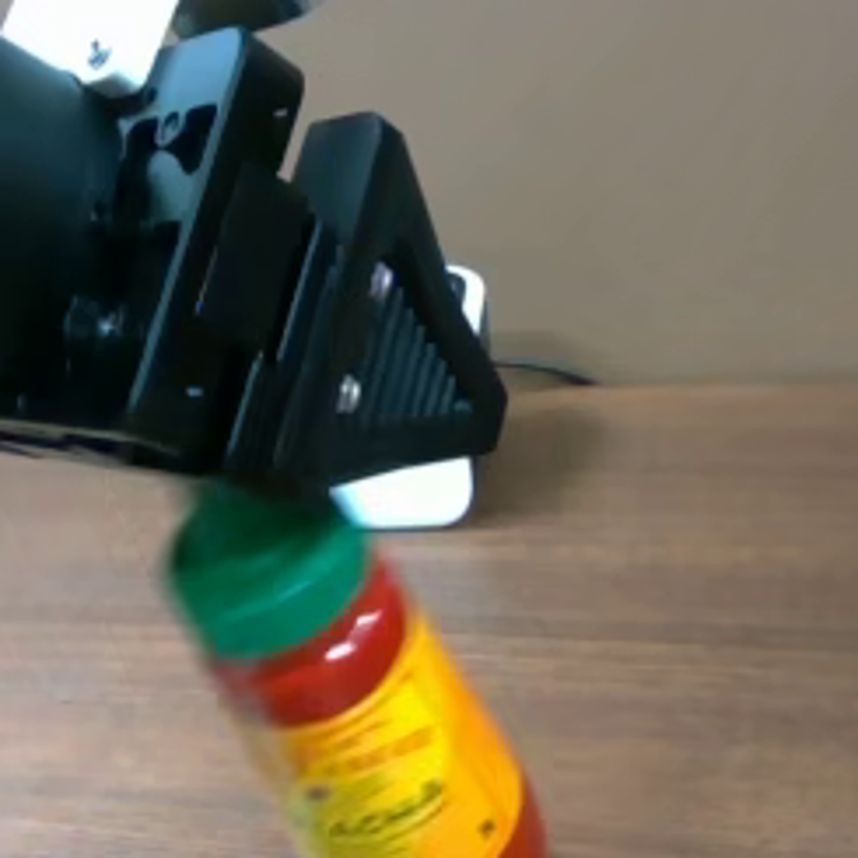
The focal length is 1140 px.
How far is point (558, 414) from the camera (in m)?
0.62
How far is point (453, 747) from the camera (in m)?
0.26
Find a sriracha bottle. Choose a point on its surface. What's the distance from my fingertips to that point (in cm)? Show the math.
Where the fingertips would meet: at (428, 840), depth: about 9.5 cm
Sriracha bottle: at (376, 740), depth: about 24.0 cm
Forward = object depth - fingertip depth = 24.0 - 9.5 = 14.5 cm
Right of the fingertips: about -1.1 cm
Down from the fingertips: about 3.2 cm
Distance = sqrt(forward^2 + right^2 + down^2) = sqrt(14.5^2 + (-1.1)^2 + 3.2^2) = 14.9 cm
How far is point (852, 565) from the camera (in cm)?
44.9
